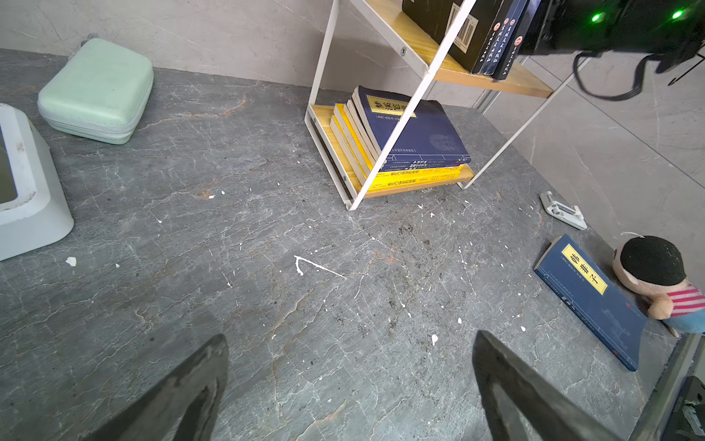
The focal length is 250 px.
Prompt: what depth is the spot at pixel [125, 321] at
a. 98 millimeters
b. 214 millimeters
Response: b

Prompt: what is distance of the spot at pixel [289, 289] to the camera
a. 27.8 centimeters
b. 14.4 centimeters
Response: a

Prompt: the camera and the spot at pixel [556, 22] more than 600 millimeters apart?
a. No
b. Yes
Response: a

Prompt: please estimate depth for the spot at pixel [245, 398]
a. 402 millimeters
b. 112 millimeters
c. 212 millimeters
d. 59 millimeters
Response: c

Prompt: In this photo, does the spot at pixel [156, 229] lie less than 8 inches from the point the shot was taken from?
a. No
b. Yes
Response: a

